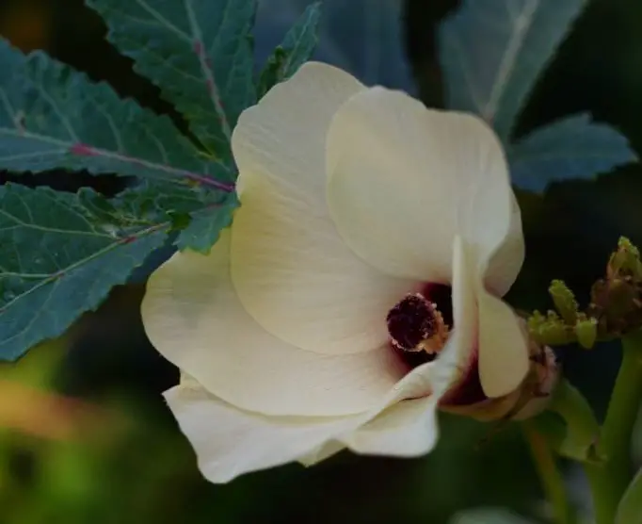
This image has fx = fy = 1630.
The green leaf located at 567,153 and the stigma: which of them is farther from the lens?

The green leaf

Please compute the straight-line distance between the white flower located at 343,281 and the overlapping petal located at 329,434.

0.040 m

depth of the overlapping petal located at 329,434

0.279 m

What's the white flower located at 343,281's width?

0.079 m

